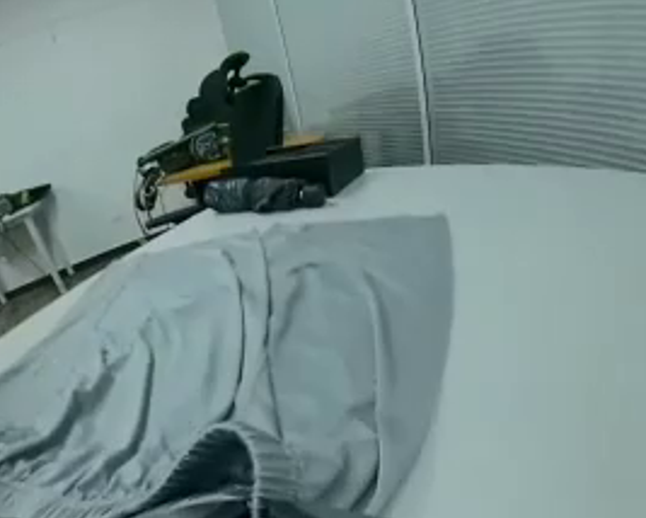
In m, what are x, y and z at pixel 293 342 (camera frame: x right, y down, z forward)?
(-0.022, 0.066, 0.285)

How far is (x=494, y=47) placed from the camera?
3.218ft

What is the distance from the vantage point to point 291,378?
0.811 ft

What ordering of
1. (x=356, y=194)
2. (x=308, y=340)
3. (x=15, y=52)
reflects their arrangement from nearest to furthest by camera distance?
1. (x=308, y=340)
2. (x=356, y=194)
3. (x=15, y=52)

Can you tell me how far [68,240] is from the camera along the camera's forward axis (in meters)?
2.762

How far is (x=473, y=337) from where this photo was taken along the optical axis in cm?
26.6

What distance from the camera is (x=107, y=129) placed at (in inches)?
106.24

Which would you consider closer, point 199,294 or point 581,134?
point 199,294

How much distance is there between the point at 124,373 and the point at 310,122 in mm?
2039

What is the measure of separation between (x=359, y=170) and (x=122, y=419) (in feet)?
2.293

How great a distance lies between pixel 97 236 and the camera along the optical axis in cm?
289.3

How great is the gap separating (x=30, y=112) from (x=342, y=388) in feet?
11.156

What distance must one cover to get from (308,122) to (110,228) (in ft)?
6.647

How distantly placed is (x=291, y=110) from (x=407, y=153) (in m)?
1.055

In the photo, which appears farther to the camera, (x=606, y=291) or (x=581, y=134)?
(x=581, y=134)

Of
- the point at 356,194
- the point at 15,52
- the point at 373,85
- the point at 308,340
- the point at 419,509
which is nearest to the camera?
the point at 419,509

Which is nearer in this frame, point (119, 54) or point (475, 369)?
point (475, 369)

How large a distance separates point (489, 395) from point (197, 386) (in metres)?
0.203

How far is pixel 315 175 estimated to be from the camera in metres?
0.679

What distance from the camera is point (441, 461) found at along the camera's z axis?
0.176 m

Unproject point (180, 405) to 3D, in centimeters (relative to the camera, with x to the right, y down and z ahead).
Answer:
(-10.1, 10.4, 23.5)

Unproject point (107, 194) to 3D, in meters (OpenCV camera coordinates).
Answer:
(-1.834, -0.606, 2.844)

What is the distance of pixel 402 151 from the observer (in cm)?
151.6
